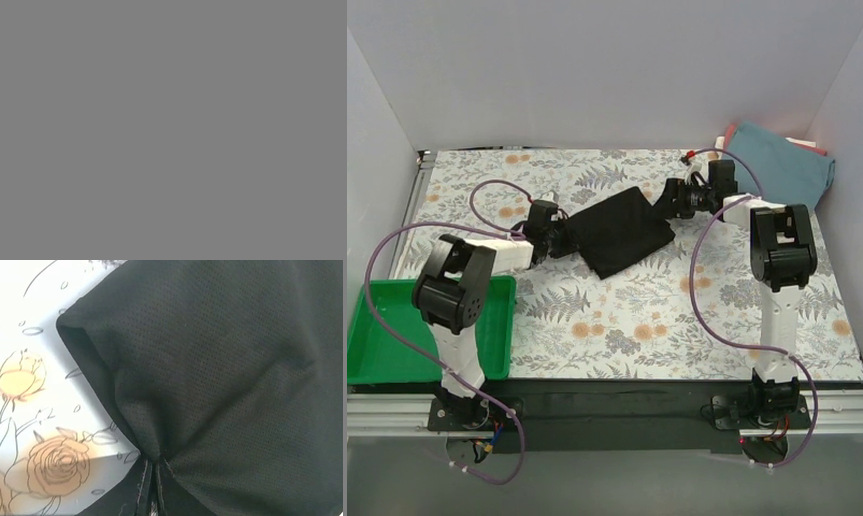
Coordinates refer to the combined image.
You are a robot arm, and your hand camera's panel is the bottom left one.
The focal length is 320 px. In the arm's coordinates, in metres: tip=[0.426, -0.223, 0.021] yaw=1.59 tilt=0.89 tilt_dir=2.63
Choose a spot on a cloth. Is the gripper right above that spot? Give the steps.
Cloth: at (249, 366)
Going straight down, the gripper lands at: (147, 461)
Offset right in the image: about 0.047 m
Offset up in the image: about 0.046 m
Image right, in the arm's axes = (cos(yaw), sin(yaw)) = (cos(1.59), sin(1.59)) = (-0.019, 1.000)
Image up, in the arm's axes = (-sin(yaw), cos(yaw)) = (-1.000, -0.019)
Move = offset right * image right + offset up * image up = 0.047 * (-0.019, 1.000) + 0.046 * (-1.000, -0.019) = (-0.047, 0.046) m
Goal = tip + move = (0.426, -0.223) + (-0.047, 0.046) = (0.379, -0.177) m
Length of the move = sqrt((-0.047)^2 + 0.046^2) = 0.066 m
Lined up (within 0.02 m)? 0.066 >= 0.02, so no
